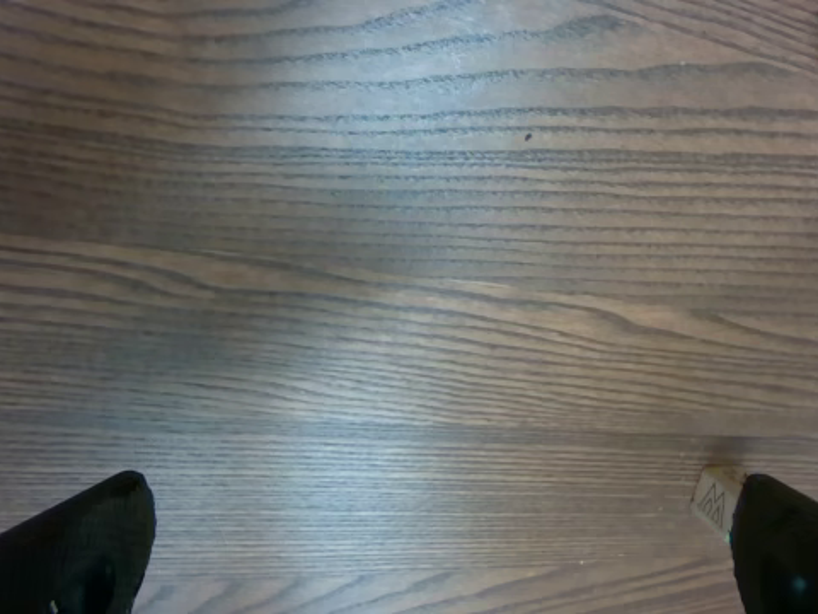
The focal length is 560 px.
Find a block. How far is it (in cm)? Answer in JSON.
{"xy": [723, 478], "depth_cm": 32.1}
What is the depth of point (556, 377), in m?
0.277
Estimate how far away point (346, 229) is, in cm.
22.5
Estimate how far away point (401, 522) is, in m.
0.282
